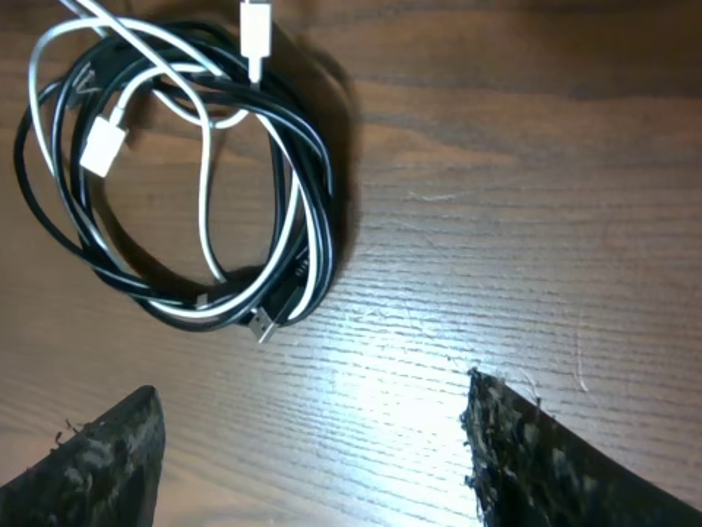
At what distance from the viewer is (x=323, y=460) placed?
229 mm

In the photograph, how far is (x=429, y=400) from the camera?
204 millimetres

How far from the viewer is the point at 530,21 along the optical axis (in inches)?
6.25

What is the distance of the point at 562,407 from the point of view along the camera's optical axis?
187 millimetres

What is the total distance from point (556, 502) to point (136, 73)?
0.201 metres

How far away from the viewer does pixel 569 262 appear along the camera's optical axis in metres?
0.174

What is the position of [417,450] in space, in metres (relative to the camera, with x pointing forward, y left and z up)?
(0.211, -0.029, -0.082)

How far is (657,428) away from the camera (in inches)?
7.04

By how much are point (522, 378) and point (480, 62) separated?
11.7cm

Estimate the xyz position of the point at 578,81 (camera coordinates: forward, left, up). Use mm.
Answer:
(159, -72, 59)

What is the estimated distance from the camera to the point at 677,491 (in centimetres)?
18.2

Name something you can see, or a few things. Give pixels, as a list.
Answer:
- white cable [205, 205]
- black cable [318, 205]

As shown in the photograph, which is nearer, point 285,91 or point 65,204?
point 285,91

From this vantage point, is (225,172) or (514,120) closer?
(514,120)

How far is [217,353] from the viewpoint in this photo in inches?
9.19

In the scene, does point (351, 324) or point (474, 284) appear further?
point (351, 324)

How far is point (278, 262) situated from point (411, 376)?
2.90 inches

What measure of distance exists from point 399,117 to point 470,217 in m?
0.045
